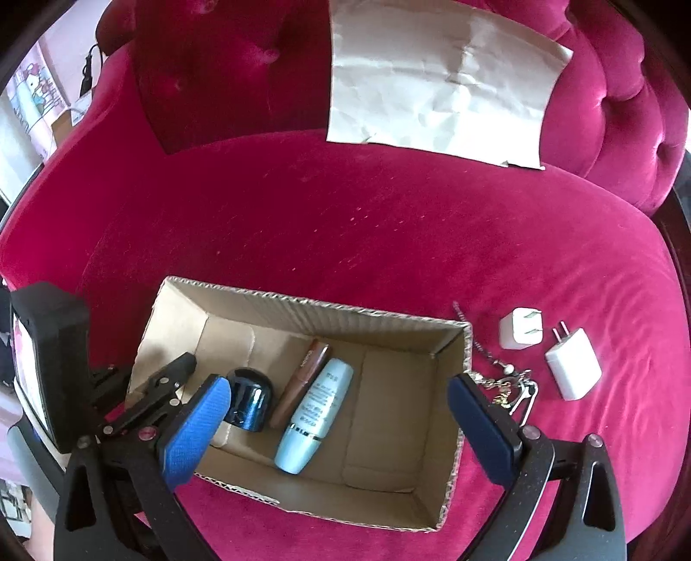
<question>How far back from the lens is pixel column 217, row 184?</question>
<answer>Pixel column 217, row 184 sits about 29.7 centimeters away.</answer>
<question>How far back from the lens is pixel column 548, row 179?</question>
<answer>Pixel column 548, row 179 sits about 25.2 centimeters away.</answer>
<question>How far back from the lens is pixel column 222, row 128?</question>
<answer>Pixel column 222, row 128 sits about 35.5 centimeters away.</answer>
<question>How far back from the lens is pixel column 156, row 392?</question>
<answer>Pixel column 156, row 392 sits about 13.6 centimeters away.</answer>
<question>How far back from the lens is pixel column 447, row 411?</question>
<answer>Pixel column 447, row 411 sits about 14.0 centimeters away.</answer>
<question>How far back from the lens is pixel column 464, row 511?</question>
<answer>Pixel column 464, row 511 sits about 13.9 centimeters away.</answer>
